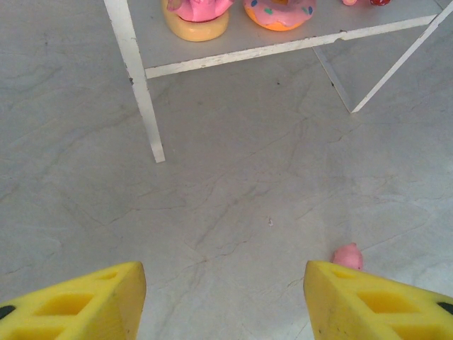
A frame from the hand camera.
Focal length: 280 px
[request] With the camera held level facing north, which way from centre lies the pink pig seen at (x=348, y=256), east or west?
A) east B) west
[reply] A)
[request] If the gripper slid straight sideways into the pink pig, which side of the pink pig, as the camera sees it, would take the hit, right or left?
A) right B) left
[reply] B)
